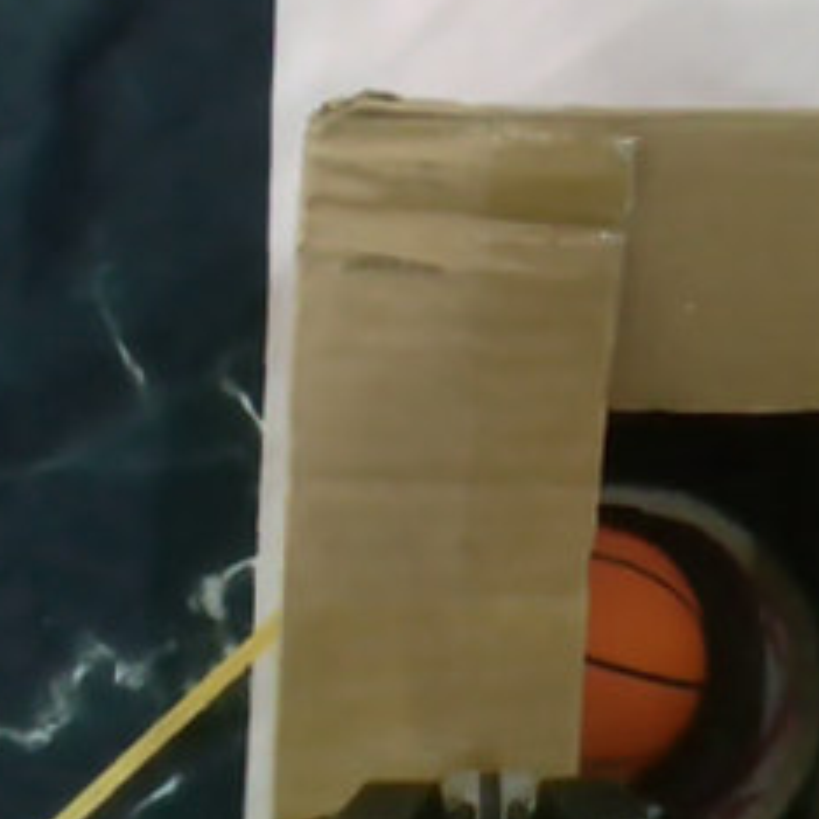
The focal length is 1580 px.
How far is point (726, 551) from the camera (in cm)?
33.7
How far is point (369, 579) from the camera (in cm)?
24.4
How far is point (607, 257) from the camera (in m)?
0.251
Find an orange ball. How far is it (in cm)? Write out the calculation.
Pixel: (642, 652)
Opposite edges: (641, 769), (650, 545)
Size in pixels = √((650 - 641)² + (769 - 545)²) = 224 px
Actual size ≈ 4.8 cm
Depth = focal length × actual size / size in pixels = 1580 × 4.8 / 224 = 33.9 cm
